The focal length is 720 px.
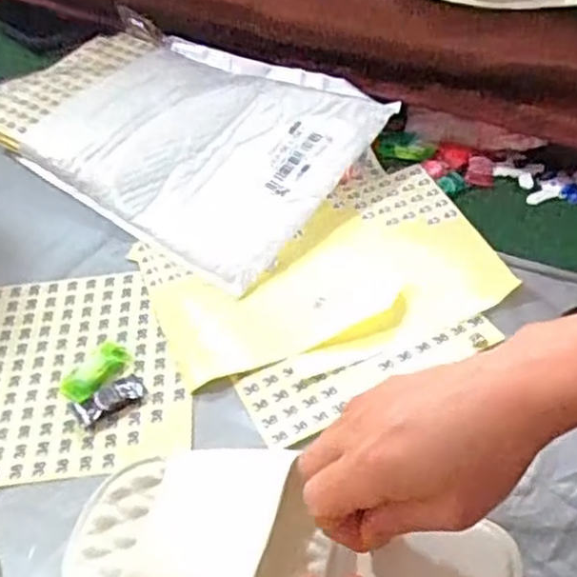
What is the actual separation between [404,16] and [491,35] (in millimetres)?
73

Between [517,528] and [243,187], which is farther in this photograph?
[243,187]

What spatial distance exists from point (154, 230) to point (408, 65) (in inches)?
9.59

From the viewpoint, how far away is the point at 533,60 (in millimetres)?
531

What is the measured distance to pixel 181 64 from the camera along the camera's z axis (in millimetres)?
680

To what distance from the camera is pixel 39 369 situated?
49.2cm

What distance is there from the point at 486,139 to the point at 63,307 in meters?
0.364

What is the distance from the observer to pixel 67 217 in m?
0.592

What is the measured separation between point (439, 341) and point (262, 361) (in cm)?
11.8

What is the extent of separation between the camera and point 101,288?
1.766 ft

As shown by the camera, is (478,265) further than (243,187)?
No

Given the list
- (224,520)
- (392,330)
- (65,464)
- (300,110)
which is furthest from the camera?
(300,110)

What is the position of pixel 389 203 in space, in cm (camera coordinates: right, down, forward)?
(8.0, -6.7, 56.3)

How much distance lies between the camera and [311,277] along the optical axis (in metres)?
0.521

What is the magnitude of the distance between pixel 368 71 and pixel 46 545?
0.432 metres

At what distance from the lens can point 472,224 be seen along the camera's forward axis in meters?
0.540

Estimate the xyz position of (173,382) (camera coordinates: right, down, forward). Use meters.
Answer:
(-0.075, 0.062, 0.472)

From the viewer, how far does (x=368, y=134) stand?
574 millimetres

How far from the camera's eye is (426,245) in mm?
531

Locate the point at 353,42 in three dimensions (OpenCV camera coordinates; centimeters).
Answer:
(5.4, -20.5, 60.0)

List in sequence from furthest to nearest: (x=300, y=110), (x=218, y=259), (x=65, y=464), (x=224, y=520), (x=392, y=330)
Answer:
(x=300, y=110) → (x=218, y=259) → (x=392, y=330) → (x=65, y=464) → (x=224, y=520)

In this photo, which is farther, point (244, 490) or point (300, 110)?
point (300, 110)

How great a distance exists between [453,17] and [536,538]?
0.398 m
